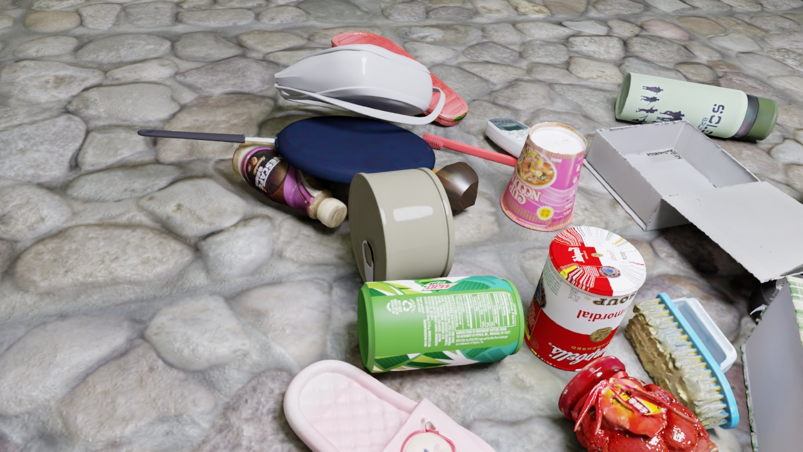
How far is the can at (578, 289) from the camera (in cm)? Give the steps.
Opposite edges: (612, 233), (547, 363)
Physical size across the view ≈ 14.2 cm
Size in the image = √((612 - 547)² + (363 - 233)²) = 145 px
Focal length ≈ 580 px
Depth = focal length · physical size / size in the image = 580 · 14.2 / 145 = 56.8 cm
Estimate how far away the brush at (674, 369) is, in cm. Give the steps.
Opposite edges: (637, 303), (729, 429)
Physical size across the view ≈ 14.9 cm
Size in the image = √((729 - 637)² + (429 - 303)²) = 156 px
Depth = focal length · physical size / size in the image = 580 · 14.9 / 156 = 55.4 cm
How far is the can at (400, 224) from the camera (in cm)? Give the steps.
Opposite edges: (400, 170), (400, 280)
Physical size across the view ≈ 11.5 cm
Size in the image = 280 - 170 = 110 px
Depth = focal length · physical size / size in the image = 580 · 11.5 / 110 = 60.6 cm
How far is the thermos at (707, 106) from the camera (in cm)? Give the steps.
Opposite edges: (618, 94), (776, 121)
Physical size across the view ≈ 25.7 cm
Size in the image = √((776 - 618)² + (121 - 94)²) = 160 px
Depth = focal length · physical size / size in the image = 580 · 25.7 / 160 = 93.2 cm
